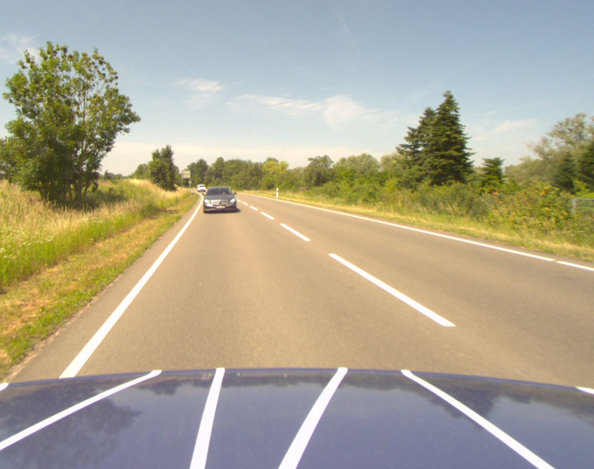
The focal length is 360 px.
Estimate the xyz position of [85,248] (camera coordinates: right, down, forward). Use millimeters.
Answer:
(-5867, 459, 9167)

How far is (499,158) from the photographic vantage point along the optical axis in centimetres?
4171

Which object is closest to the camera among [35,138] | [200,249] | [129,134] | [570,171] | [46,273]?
[46,273]

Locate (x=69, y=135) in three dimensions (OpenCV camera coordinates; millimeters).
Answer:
(-10930, -4654, 15117)

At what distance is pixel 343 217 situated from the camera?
56.1ft

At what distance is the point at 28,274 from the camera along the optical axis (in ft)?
20.3

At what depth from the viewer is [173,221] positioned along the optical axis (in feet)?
51.2

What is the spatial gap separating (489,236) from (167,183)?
126ft

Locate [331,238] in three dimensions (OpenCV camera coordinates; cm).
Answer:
(86, 8, 1098)

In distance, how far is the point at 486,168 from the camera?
42.4 meters

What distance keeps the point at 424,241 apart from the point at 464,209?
24.8 ft

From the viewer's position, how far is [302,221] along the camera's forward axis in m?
15.8

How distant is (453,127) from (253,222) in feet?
111

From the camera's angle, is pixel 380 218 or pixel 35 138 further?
pixel 380 218

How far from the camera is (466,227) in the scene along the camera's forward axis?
14.3m

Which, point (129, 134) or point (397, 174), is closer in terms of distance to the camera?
point (129, 134)

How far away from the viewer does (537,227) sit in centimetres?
1417

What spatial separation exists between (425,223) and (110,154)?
1621 centimetres

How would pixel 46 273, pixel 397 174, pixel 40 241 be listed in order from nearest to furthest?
pixel 46 273
pixel 40 241
pixel 397 174

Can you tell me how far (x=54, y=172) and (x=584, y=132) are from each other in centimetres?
9955

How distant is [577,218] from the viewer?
13889mm

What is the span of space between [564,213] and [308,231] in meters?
8.45
